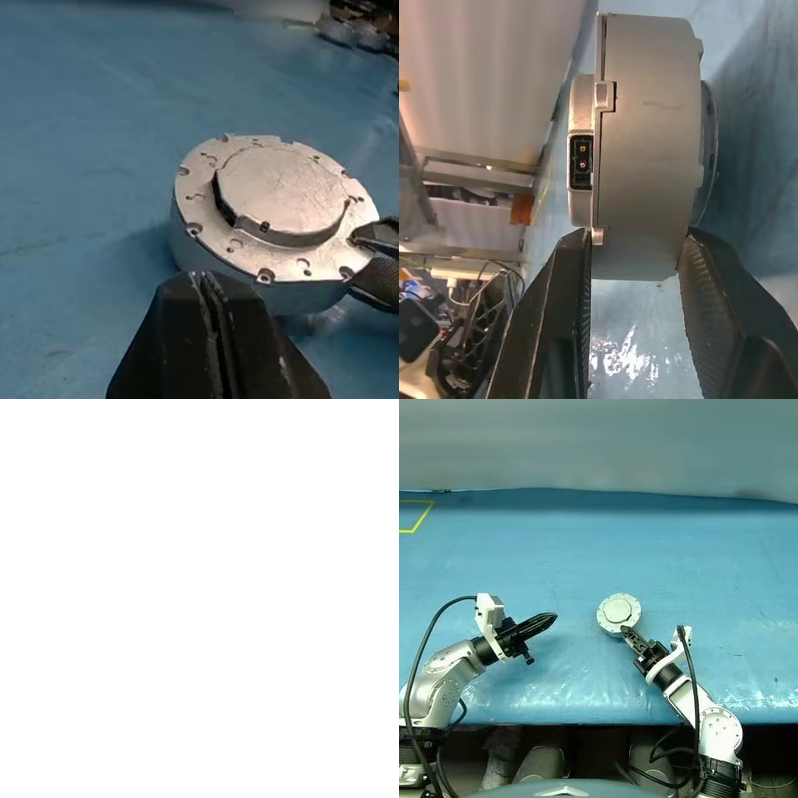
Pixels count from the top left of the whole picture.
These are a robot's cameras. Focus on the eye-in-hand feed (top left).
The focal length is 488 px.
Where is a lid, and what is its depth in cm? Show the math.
Pixel: (277, 193)
Edge pixels: (176, 175), (364, 265)
Apparent size = √((364 − 176)² + (265 − 175)²) = 208 px
Physical size ≈ 8.8 cm
Distance = focal length × physical size / apparent size = 488 × 8.8 / 208 = 20.6 cm
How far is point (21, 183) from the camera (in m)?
0.24
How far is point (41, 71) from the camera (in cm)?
35.6
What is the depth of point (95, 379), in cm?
16.5
